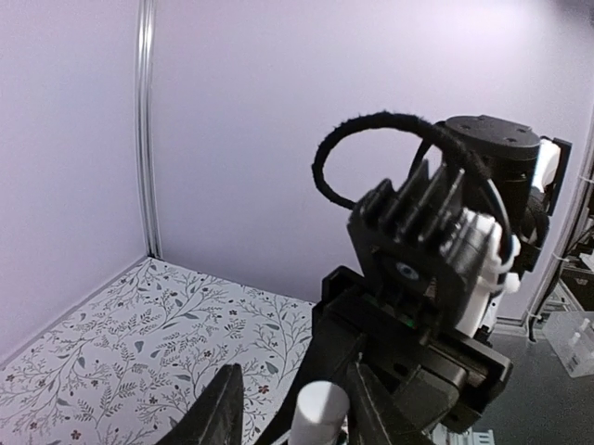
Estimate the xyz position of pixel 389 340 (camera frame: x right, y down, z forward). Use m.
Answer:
(0.039, 0.050, 0.120)

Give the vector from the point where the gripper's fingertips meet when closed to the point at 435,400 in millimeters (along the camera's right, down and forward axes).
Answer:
(52, 16, 3)

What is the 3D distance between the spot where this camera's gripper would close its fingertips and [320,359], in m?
0.029

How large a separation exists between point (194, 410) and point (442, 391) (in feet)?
0.289

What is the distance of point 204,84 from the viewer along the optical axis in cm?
65.0

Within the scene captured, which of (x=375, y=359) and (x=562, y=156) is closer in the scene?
(x=375, y=359)

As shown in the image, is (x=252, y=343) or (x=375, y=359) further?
(x=252, y=343)

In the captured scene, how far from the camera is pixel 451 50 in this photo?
19.13 inches

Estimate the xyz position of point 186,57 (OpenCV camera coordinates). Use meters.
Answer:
(-0.249, -0.372, 0.638)

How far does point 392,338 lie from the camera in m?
0.120

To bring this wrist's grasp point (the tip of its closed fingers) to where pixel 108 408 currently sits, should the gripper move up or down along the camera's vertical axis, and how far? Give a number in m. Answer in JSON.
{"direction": "down", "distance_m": 0.245}

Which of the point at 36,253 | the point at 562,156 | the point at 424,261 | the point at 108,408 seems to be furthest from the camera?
the point at 36,253

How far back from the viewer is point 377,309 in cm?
13.3

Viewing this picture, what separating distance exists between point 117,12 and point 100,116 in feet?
0.817

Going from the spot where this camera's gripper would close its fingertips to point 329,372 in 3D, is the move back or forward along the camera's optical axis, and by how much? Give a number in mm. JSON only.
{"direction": "forward", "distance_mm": 22}

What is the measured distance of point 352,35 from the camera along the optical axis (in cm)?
53.1

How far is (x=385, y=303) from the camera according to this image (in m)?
0.133

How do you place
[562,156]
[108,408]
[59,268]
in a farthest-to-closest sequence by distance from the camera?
[59,268] > [108,408] > [562,156]

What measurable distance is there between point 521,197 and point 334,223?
1.772ft

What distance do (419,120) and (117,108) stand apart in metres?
0.736

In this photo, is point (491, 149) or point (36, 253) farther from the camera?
point (36, 253)

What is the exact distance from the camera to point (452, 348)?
115 mm

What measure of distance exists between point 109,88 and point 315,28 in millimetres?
467

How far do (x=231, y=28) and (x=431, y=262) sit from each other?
0.688 metres

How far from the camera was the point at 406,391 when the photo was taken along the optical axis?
10.2cm

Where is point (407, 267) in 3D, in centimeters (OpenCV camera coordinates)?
(2.9, 1.3, 7.6)

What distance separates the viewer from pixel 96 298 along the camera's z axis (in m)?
0.609
